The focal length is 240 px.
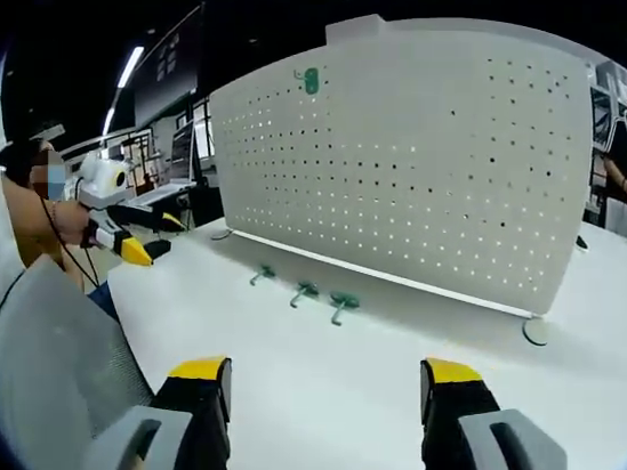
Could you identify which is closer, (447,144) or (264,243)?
(447,144)

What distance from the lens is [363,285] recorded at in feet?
1.191

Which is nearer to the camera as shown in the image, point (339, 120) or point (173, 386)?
point (173, 386)

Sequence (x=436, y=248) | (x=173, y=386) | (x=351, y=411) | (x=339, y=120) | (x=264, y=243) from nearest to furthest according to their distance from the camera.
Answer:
(x=173, y=386) → (x=351, y=411) → (x=436, y=248) → (x=339, y=120) → (x=264, y=243)

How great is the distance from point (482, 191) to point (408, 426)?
27.2 cm

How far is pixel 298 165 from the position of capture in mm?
403

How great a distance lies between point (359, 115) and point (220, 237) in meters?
0.446

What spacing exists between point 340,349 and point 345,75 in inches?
14.29

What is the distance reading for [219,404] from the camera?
6.8 cm

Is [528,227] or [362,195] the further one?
[362,195]

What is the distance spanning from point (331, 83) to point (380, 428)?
42.5cm

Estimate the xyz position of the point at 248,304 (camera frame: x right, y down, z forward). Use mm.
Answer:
(-98, 102, 341)

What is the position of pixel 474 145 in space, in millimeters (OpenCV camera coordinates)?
(189, -110, 227)

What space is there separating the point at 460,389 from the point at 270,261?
417 mm

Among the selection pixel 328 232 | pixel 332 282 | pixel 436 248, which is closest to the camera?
pixel 436 248

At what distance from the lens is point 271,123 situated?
1.330ft

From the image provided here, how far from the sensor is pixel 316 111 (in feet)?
1.120

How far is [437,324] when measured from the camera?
266 millimetres

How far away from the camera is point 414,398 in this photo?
17.8 centimetres

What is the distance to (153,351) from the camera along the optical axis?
24.4cm

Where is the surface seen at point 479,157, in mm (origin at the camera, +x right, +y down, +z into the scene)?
(196, -95, 229)

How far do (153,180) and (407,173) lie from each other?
4.821 m

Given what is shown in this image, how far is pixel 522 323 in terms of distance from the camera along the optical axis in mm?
228
